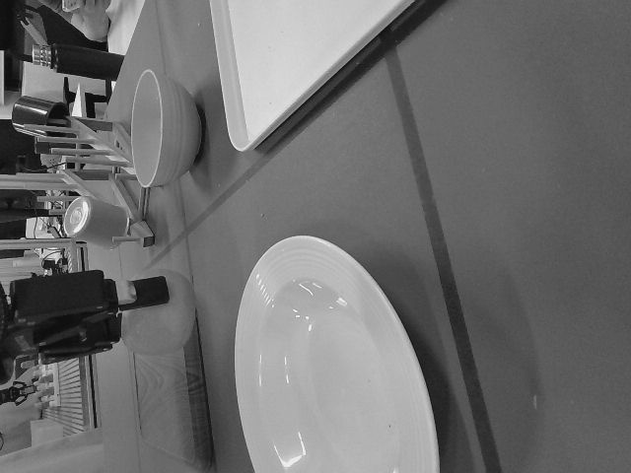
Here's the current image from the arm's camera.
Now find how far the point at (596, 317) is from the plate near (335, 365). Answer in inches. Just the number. 6.9
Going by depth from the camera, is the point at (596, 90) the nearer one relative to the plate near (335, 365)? Yep.
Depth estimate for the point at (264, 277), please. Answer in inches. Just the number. 13.9
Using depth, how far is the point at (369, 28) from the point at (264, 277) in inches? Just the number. 7.5
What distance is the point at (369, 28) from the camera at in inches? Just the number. 10.9
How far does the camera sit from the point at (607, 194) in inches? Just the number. 7.2
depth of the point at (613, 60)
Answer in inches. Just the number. 7.1
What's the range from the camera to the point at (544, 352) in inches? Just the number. 8.1
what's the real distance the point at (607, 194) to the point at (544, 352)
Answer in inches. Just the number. 3.0
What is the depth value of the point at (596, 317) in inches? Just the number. 7.4
